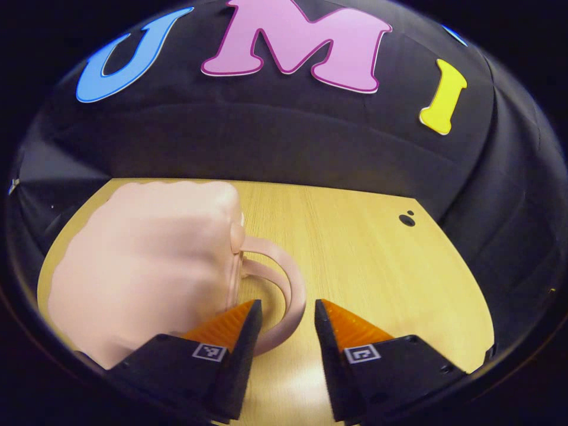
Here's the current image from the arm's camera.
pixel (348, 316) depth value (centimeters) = 10.3
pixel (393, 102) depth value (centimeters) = 31.0
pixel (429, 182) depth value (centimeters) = 49.5
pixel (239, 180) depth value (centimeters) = 50.3
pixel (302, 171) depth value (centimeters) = 47.5
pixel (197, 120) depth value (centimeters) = 33.7
